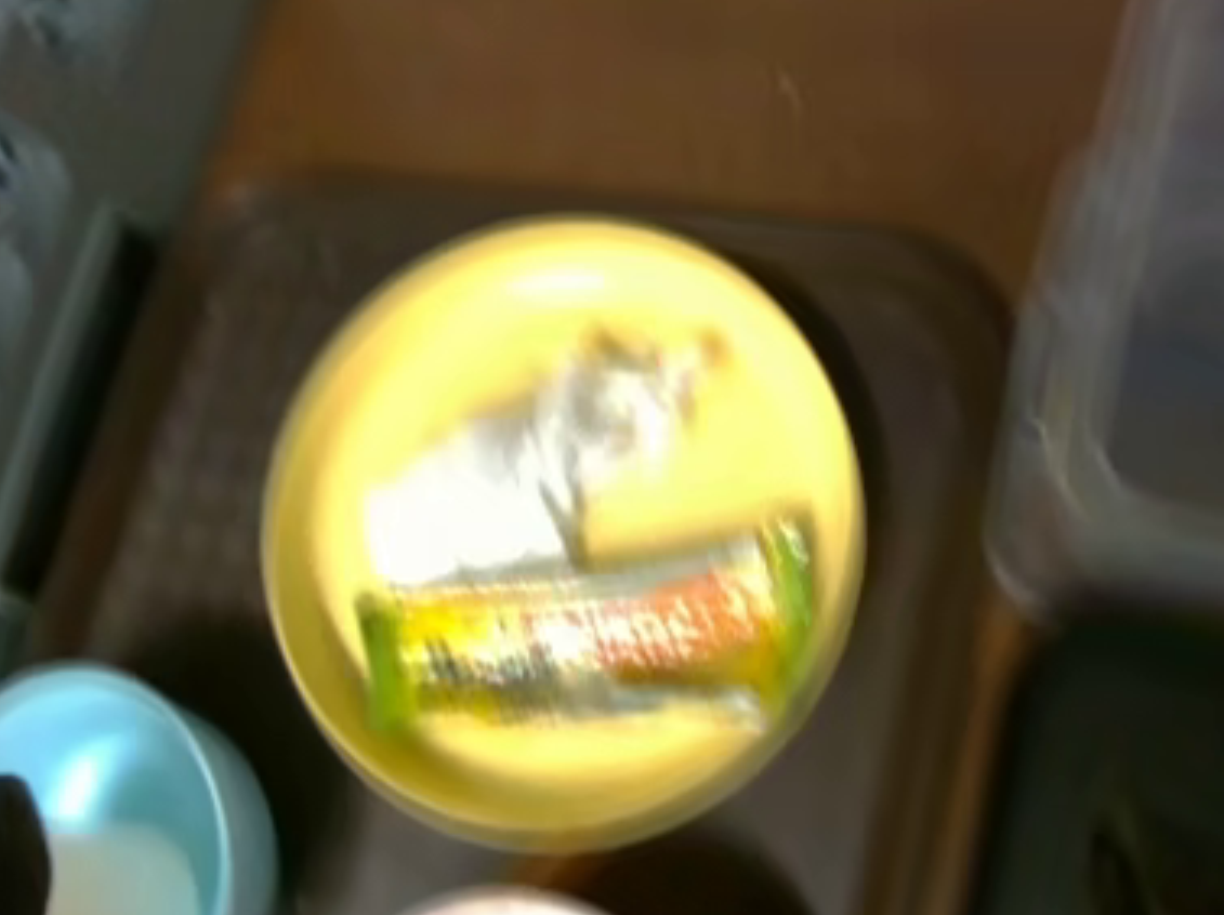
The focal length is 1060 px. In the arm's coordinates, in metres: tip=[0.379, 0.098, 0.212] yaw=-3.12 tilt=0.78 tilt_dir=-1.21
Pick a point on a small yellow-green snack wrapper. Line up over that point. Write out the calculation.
Small yellow-green snack wrapper: pixel (676, 631)
Spot straight below the gripper: (792, 823)
Error right in the picture ≈ -0.029 m
Error up in the picture ≈ 0.054 m
Picture right, in the arm's axes = (cos(yaw), sin(yaw)) = (cos(-3.12), sin(-3.12)) = (-1.000, -0.022)
Picture up, in the arm's axes = (-sin(yaw), cos(yaw)) = (0.022, -1.000)
Move = error right * picture right + error up * picture up = -0.029 * (-1.000, -0.022) + 0.054 * (0.022, -1.000) = (0.030, -0.053) m
Target = tip + move = (0.379, 0.098) + (0.030, -0.053) = (0.409, 0.045) m
Distance to move = sqrt(0.030^2 + (-0.053)^2) = 0.061 m
Lined up already (within 0.02 m)? 0.061 >= 0.02, so no
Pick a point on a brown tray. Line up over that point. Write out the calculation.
Brown tray: pixel (771, 893)
Spot straight below the gripper: (792, 823)
Error right in the picture ≈ -0.007 m
Error up in the picture ≈ -0.019 m
Picture right, in the arm's axes = (cos(yaw), sin(yaw)) = (cos(-3.12), sin(-3.12)) = (-1.000, -0.022)
Picture up, in the arm's axes = (-sin(yaw), cos(yaw)) = (0.022, -1.000)
Move = error right * picture right + error up * picture up = -0.007 * (-1.000, -0.022) + (-0.019) * (0.022, -1.000) = (0.007, 0.019) m
Target = tip + move = (0.379, 0.098) + (0.007, 0.019) = (0.386, 0.117) m
Distance to move = sqrt(0.007^2 + 0.019^2) = 0.02025 m
Lined up already (within 0.02 m)? 0.02025 >= 0.02, so no
